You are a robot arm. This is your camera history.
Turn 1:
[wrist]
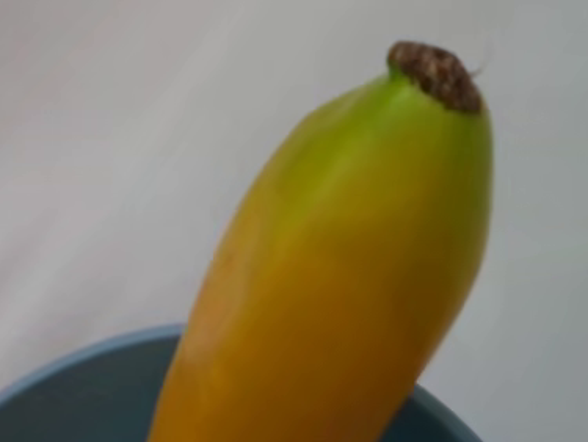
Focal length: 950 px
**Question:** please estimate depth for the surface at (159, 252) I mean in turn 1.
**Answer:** 351 mm

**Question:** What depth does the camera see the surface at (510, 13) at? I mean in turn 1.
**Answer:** 372 mm

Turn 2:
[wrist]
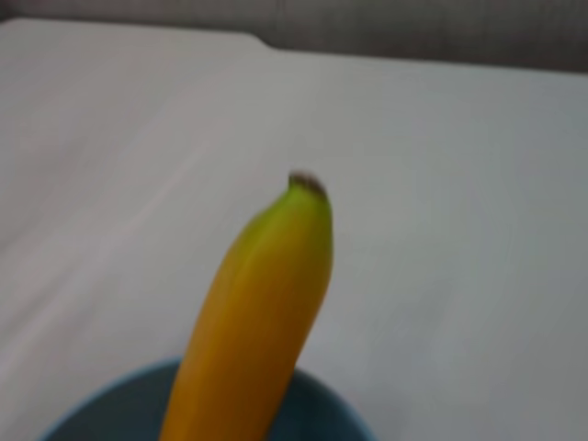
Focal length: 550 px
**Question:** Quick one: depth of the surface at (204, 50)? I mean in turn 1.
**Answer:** 413 mm

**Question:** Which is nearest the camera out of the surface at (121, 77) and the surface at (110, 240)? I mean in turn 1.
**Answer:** The surface at (110, 240)

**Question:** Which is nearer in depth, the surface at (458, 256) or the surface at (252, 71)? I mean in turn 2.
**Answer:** The surface at (458, 256)

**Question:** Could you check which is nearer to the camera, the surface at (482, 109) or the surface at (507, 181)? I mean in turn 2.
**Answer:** The surface at (507, 181)

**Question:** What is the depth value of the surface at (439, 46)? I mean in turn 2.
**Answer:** 484 mm

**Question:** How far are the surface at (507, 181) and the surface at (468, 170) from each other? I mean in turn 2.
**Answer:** 27 mm

